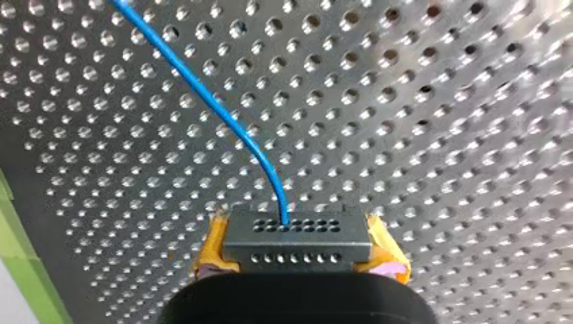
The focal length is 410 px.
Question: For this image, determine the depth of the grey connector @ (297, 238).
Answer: 114 mm

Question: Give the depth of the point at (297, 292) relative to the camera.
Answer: 80 mm

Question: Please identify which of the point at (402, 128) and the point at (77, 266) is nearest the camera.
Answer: the point at (402, 128)

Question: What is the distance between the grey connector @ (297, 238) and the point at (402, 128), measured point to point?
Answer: 144 mm

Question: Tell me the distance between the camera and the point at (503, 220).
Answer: 257 mm

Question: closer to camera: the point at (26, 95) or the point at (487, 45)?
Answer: the point at (487, 45)

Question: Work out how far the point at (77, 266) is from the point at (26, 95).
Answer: 162 mm

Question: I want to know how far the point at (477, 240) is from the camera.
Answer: 268 mm

